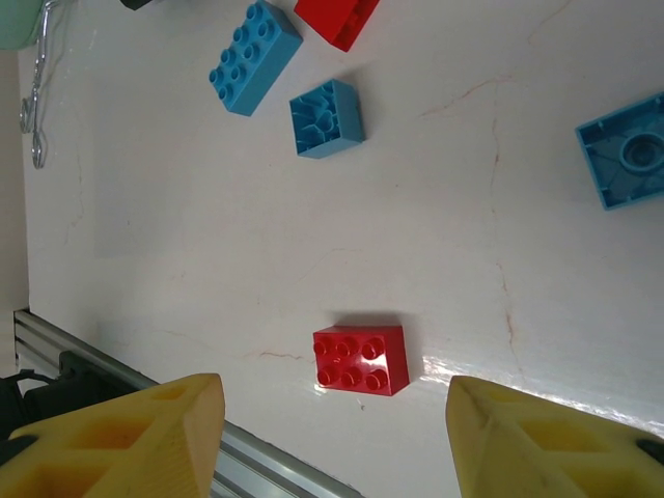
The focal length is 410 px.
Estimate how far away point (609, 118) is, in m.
0.137
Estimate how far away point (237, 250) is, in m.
0.298
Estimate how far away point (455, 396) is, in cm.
8.8
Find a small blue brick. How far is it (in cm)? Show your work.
Position in the image: (266, 42)
Endpoints: (231, 43), (277, 76)
Apparent size = sqrt((277 - 231)^2 + (76 - 43)^2) = 57 px
Actual size ≈ 3.6 cm
Distance = focal length * actual size / apparent size = 410 * 3.6 / 57 = 25.9 cm
